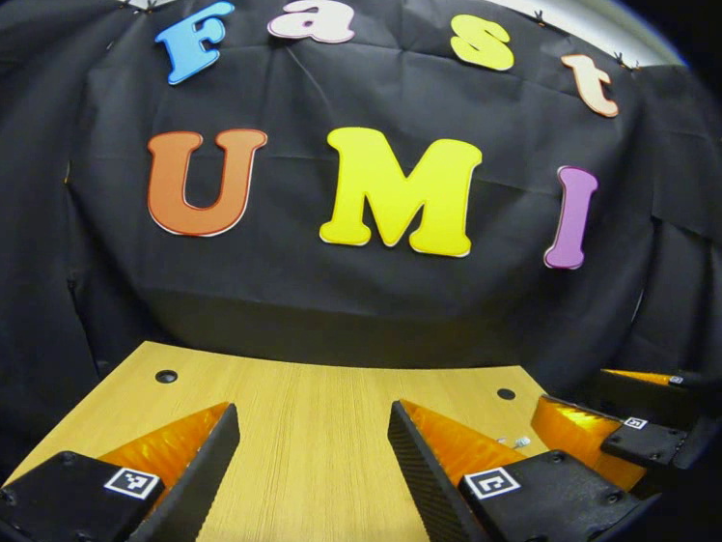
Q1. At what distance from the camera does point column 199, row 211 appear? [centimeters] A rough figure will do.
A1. 38 cm or so.

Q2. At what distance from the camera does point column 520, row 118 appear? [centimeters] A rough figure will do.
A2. 42 cm from the camera.

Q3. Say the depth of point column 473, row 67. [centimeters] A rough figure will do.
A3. Approximately 41 cm.

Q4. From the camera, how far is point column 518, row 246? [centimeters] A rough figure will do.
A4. Approximately 46 cm.

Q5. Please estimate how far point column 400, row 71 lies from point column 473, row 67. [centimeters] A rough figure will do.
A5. It comes to 15 cm.

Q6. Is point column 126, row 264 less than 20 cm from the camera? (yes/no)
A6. No.

